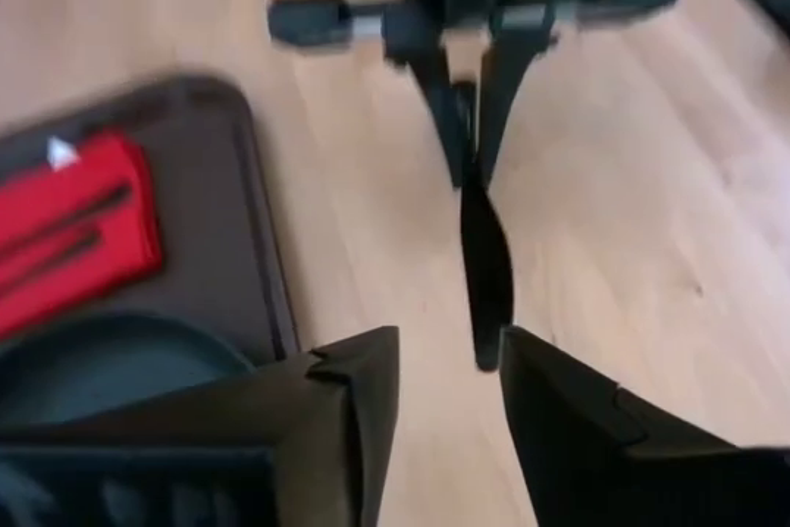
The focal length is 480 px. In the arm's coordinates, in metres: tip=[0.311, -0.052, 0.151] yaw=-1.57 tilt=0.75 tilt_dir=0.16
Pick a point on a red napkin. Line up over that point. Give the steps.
Red napkin: pixel (9, 212)
Spot straight below the gripper: (473, 416)
Error right in the picture ≈ -0.326 m
Error up in the picture ≈ 0.142 m
Picture right, in the arm's axes = (cos(yaw), sin(yaw)) = (cos(-1.57), sin(-1.57)) = (0.001, -1.000)
Picture up, in the arm's axes = (-sin(yaw), cos(yaw)) = (1.000, 0.001)
Move = error right × picture right + error up × picture up = -0.326 × (0.001, -1.000) + 0.142 × (1.000, 0.001) = (0.142, 0.326) m
Target = tip + move = (0.311, -0.052) + (0.142, 0.326) = (0.453, 0.274) m
Distance to move = √(0.142² + 0.326²) = 0.356 m
Lined up already (within 0.02 m)? 0.356 ≥ 0.02, so no
